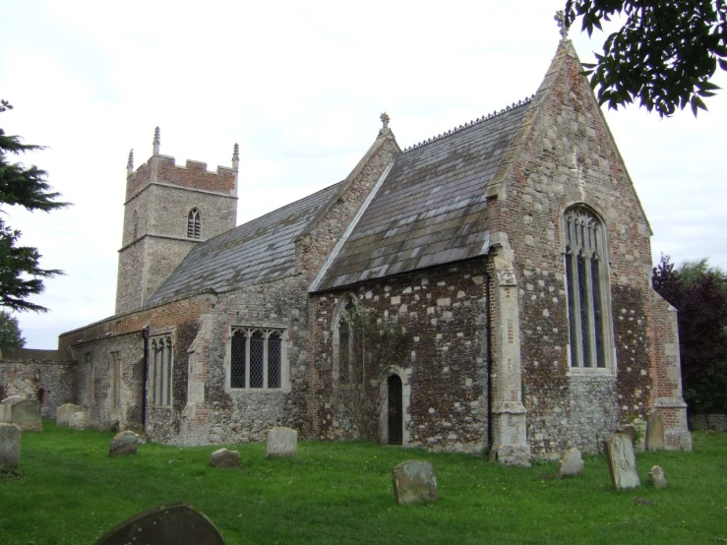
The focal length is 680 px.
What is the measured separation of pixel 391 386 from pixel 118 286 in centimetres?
2562

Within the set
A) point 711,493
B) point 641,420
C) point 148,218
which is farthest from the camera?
point 148,218

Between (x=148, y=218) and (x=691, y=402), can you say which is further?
(x=148, y=218)

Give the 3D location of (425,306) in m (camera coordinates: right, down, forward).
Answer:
(1.46, 0.80, 16.09)

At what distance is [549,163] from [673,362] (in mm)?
6164

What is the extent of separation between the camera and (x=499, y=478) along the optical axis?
12164 millimetres

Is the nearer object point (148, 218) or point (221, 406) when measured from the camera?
point (221, 406)

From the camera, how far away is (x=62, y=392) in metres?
29.6

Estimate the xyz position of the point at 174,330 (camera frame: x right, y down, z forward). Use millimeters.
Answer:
(-5368, 1636, 19453)

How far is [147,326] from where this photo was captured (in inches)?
841

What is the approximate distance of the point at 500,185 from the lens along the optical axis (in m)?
15.2

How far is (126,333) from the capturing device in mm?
23109

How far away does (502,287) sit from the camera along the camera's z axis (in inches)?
566

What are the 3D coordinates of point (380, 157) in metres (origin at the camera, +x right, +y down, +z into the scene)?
(0.56, -3.82, 22.81)

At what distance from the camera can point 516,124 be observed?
1827cm

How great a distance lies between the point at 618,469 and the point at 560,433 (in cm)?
399

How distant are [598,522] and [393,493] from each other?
10.1 feet

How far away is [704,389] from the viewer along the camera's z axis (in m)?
25.5

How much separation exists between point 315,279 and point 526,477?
959cm

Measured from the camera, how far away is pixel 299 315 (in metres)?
19.7

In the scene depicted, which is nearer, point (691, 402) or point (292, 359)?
point (292, 359)

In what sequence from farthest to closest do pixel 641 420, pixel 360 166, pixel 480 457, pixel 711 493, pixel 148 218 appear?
pixel 148 218 → pixel 360 166 → pixel 641 420 → pixel 480 457 → pixel 711 493

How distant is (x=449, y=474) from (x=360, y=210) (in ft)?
36.3
